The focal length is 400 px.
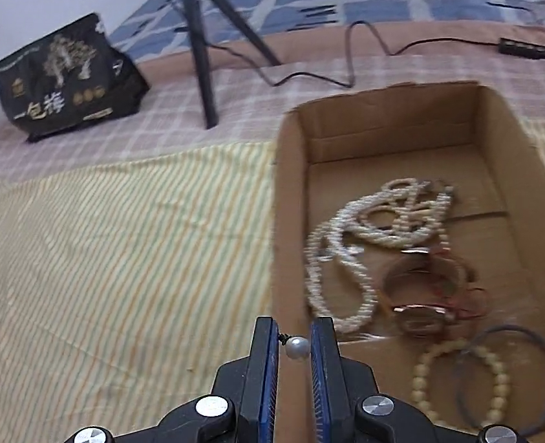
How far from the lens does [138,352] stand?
0.28 meters

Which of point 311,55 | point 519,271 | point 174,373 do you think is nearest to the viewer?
point 519,271

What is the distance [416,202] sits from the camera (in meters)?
0.28

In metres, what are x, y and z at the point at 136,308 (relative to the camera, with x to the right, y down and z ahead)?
(-0.109, 0.069, 0.302)

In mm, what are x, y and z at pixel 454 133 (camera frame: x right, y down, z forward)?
(153, -75, 305)

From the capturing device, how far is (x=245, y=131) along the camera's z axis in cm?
40.9

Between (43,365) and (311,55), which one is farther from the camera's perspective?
(311,55)

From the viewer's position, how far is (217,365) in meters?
0.26

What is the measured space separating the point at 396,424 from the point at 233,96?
446 millimetres

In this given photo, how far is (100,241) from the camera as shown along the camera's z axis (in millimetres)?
364

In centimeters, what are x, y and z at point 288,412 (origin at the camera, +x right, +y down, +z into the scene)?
(0.7, 10.2, 19.5)

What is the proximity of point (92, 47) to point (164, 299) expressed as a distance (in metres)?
0.36

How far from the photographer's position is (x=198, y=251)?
0.32 m

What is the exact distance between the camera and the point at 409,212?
0.895 ft

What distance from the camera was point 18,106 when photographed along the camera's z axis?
0.51 m

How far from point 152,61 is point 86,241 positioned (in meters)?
0.37

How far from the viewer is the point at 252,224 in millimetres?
325

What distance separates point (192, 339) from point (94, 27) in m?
0.41

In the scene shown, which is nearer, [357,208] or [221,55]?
[357,208]

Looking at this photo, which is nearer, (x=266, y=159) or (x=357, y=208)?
(x=357, y=208)

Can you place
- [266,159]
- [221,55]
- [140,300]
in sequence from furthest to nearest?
[221,55], [266,159], [140,300]

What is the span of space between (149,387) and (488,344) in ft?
0.75

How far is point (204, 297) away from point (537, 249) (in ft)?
0.78
